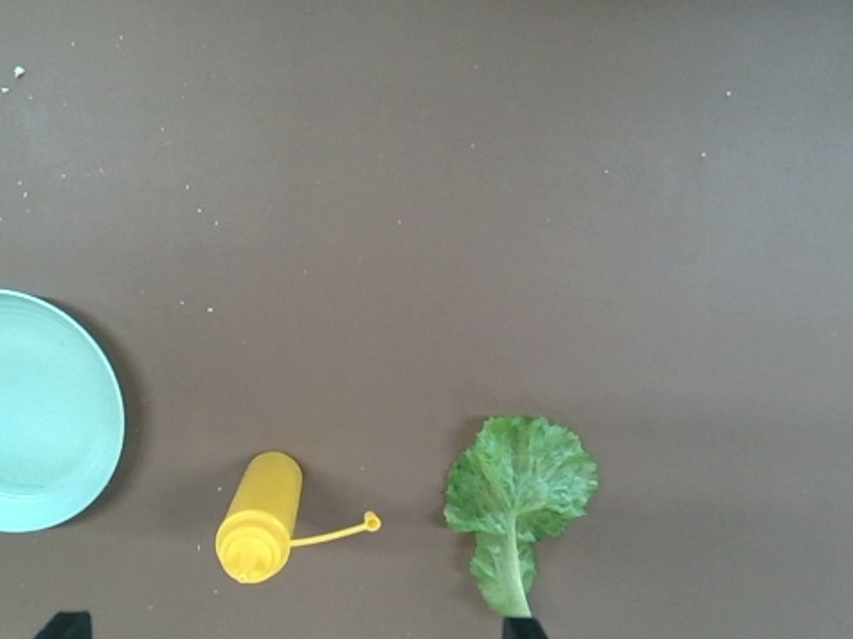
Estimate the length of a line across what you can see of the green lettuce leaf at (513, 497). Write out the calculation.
Actual size ≈ 13.9 cm
Edges: (472, 575), (553, 424)
Apparent size = sqrt((553 - 472)^2 + (575 - 424)^2) = 171 px
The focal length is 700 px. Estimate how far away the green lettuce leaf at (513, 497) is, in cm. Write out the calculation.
Depth = focal length * actual size / apparent size = 700 * 13.9 / 171 = 56.9 cm
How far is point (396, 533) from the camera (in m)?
0.58
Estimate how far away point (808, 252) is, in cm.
53.0
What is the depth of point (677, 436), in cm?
56.0
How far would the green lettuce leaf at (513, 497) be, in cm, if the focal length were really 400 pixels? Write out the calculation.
Depth = focal length * actual size / apparent size = 400 * 13.9 / 171 = 32.5 cm
